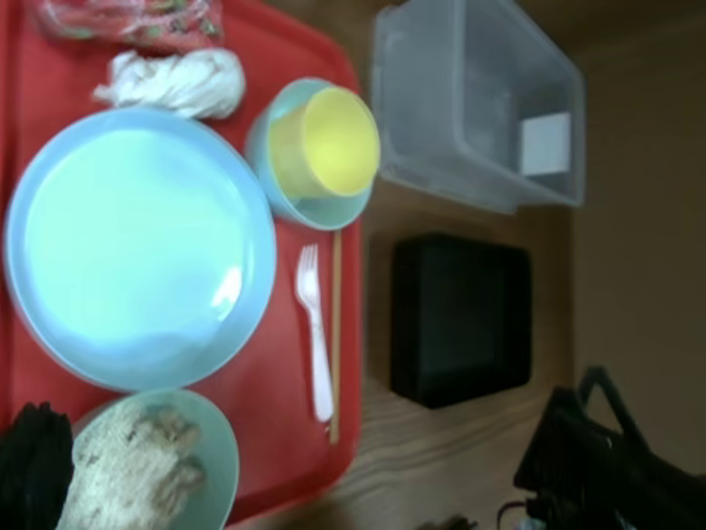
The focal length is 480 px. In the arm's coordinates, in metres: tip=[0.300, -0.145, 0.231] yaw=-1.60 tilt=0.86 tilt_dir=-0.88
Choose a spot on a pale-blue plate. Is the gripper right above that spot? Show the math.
Pale-blue plate: pixel (140, 242)
Going straight down, the gripper lands at: (29, 343)
Offset right in the picture ≈ 0.063 m
Offset up in the picture ≈ 0.065 m
Picture right, in the arm's axes = (cos(yaw), sin(yaw)) = (cos(-1.60), sin(-1.60)) = (-0.029, -1.000)
Picture up, in the arm's axes = (-sin(yaw), cos(yaw)) = (1.000, -0.029)
Move = offset right * picture right + offset up * picture up = 0.063 * (-0.029, -1.000) + 0.065 * (1.000, -0.029) = (0.063, -0.065) m
Target = tip + move = (0.300, -0.145) + (0.063, -0.065) = (0.363, -0.210) m
Distance to move = sqrt(0.063^2 + (-0.065)^2) = 0.091 m
Lined up (within 0.02 m)? 0.091 >= 0.02, so no
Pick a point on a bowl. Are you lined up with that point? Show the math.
Bowl: pixel (324, 212)
Going straight down, the gripper lands at: (29, 343)
Offset right in the picture ≈ 0.198 m
Offset up in the picture ≈ 0.098 m
Picture right, in the arm's axes = (cos(yaw), sin(yaw)) = (cos(-1.60), sin(-1.60)) = (-0.029, -1.000)
Picture up, in the arm's axes = (-sin(yaw), cos(yaw)) = (1.000, -0.029)
Move = offset right * picture right + offset up * picture up = 0.198 * (-0.029, -1.000) + 0.098 * (1.000, -0.029) = (0.092, -0.201) m
Target = tip + move = (0.300, -0.145) + (0.092, -0.201) = (0.392, -0.346) m
Distance to move = sqrt(0.092^2 + (-0.201)^2) = 0.221 m
Lined up (within 0.02 m)? 0.221 >= 0.02, so no
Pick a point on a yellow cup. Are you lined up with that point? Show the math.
Yellow cup: pixel (324, 137)
Going straight down, the gripper lands at: (29, 343)
Offset right in the picture ≈ 0.155 m
Offset up in the picture ≈ 0.138 m
Picture right, in the arm's axes = (cos(yaw), sin(yaw)) = (cos(-1.60), sin(-1.60)) = (-0.029, -1.000)
Picture up, in the arm's axes = (-sin(yaw), cos(yaw)) = (1.000, -0.029)
Move = offset right * picture right + offset up * picture up = 0.155 * (-0.029, -1.000) + 0.138 * (1.000, -0.029) = (0.134, -0.159) m
Target = tip + move = (0.300, -0.145) + (0.134, -0.159) = (0.434, -0.304) m
Distance to move = sqrt(0.134^2 + (-0.159)^2) = 0.208 m
Lined up (within 0.02 m)? 0.208 >= 0.02, so no
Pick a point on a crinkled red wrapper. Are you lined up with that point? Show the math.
Crinkled red wrapper: pixel (166, 27)
Going straight down, the gripper lands at: (29, 343)
Offset right in the picture ≈ 0.072 m
Offset up in the picture ≈ 0.215 m
Picture right, in the arm's axes = (cos(yaw), sin(yaw)) = (cos(-1.60), sin(-1.60)) = (-0.029, -1.000)
Picture up, in the arm's axes = (-sin(yaw), cos(yaw)) = (1.000, -0.029)
Move = offset right * picture right + offset up * picture up = 0.072 * (-0.029, -1.000) + 0.215 * (1.000, -0.029) = (0.213, -0.078) m
Target = tip + move = (0.300, -0.145) + (0.213, -0.078) = (0.513, -0.223) m
Distance to move = sqrt(0.213^2 + (-0.078)^2) = 0.227 m
Lined up (within 0.02 m)? 0.227 >= 0.02, so no
